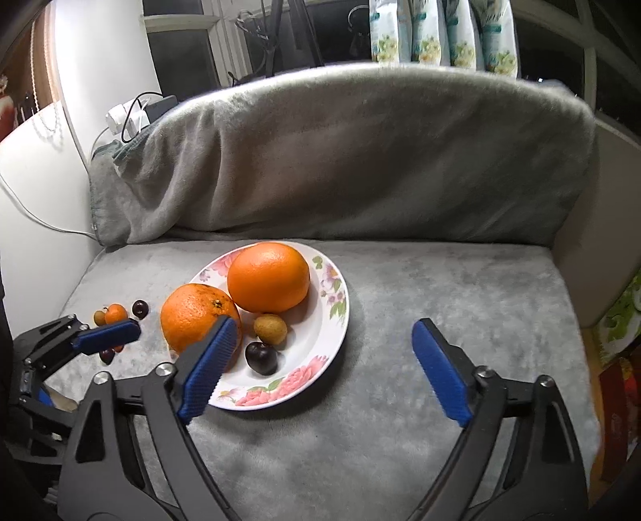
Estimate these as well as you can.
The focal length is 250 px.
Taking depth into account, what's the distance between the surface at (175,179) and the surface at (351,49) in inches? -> 44.0 in
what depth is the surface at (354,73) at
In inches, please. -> 6.9 in
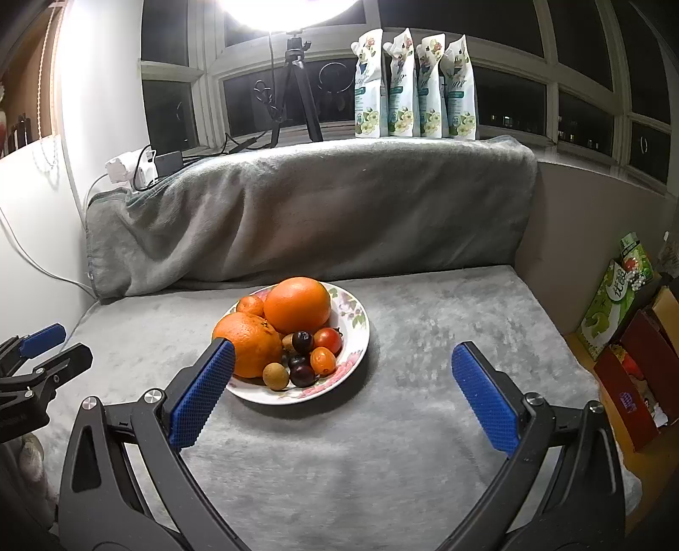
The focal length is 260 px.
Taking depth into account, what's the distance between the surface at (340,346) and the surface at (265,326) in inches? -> 3.1 in
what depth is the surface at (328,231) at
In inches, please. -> 13.7 in
